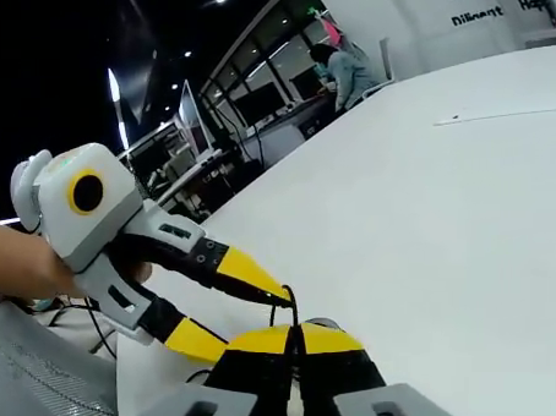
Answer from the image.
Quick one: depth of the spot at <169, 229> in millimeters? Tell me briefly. 168mm or so.
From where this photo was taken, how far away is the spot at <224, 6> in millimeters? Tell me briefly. 2811mm from the camera.
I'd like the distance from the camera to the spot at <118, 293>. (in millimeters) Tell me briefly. That's 128mm.
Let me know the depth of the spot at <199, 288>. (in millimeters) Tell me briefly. The spot at <199, 288> sits about 322mm away.
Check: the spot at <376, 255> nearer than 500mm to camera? yep
